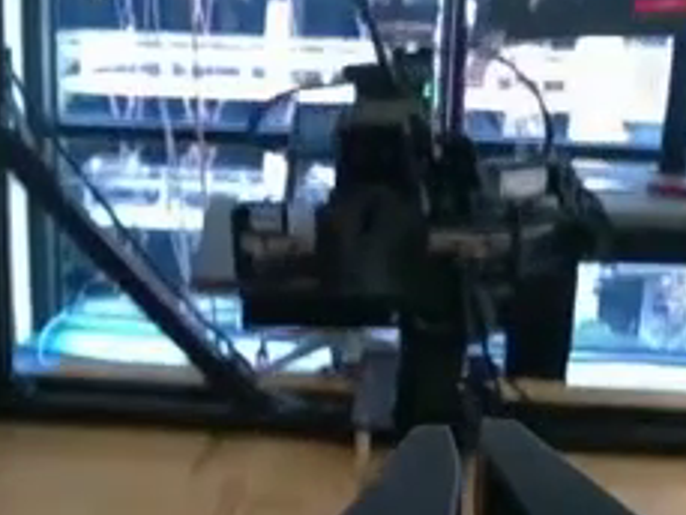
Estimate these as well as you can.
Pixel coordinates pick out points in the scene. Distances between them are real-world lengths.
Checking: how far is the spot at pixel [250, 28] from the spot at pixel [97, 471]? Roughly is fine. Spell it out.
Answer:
two hundred eighty-seven centimetres
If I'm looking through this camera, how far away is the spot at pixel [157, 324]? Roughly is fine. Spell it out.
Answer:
seventy-six centimetres
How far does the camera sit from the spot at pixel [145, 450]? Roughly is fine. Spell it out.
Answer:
seventy-two centimetres
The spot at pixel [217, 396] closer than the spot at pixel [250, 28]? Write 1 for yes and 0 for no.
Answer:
1
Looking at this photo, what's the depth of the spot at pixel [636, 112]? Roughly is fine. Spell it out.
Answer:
three hundred thirty-four centimetres
